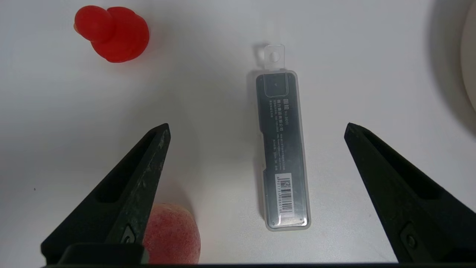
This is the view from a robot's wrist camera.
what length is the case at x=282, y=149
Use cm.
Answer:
I'd say 15.9 cm.
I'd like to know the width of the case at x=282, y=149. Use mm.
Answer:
Something like 33 mm.
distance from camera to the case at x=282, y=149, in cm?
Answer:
The camera is 19.6 cm from the case at x=282, y=149.
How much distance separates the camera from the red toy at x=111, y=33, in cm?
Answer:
Somewhere near 19.1 cm.
